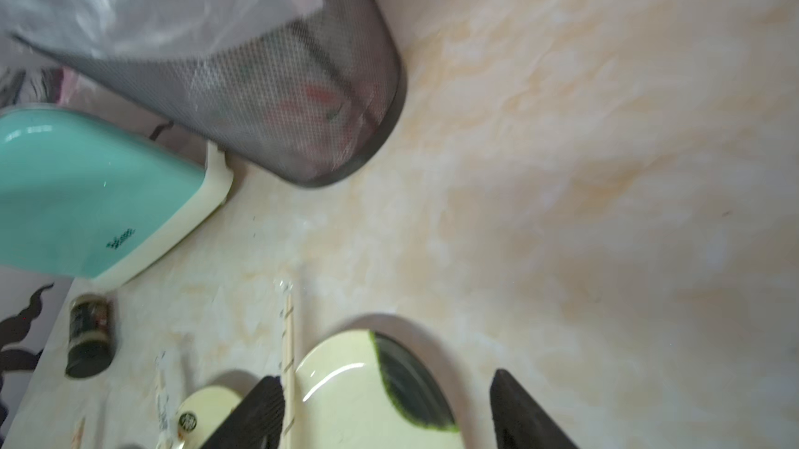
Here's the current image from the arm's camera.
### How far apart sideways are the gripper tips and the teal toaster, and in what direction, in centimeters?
32.1 cm left

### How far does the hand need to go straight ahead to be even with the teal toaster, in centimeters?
22.6 cm

